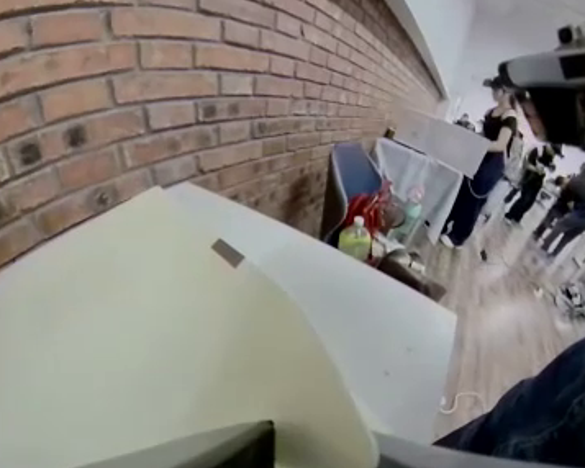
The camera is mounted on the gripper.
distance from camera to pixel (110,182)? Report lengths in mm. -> 408 mm
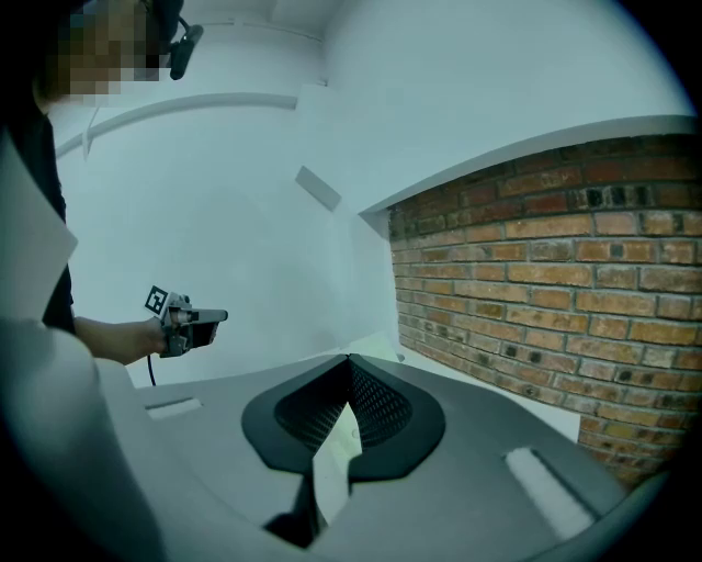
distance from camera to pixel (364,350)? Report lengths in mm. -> 542 mm
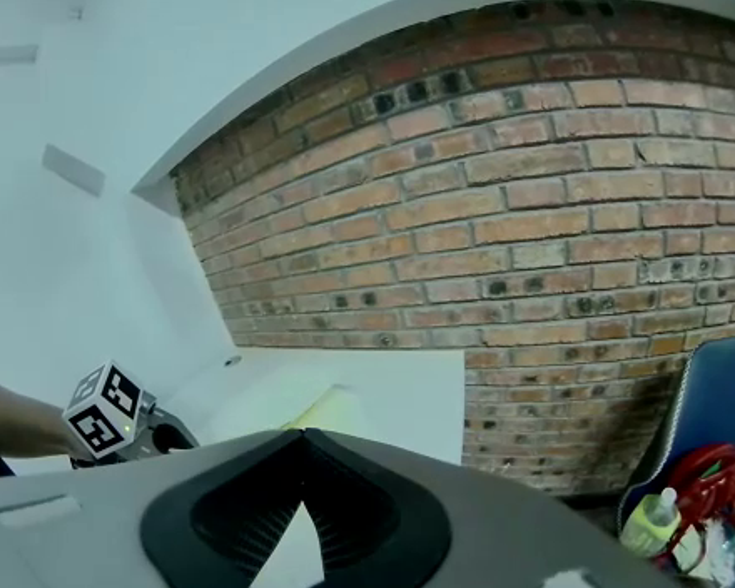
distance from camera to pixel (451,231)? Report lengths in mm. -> 517 mm
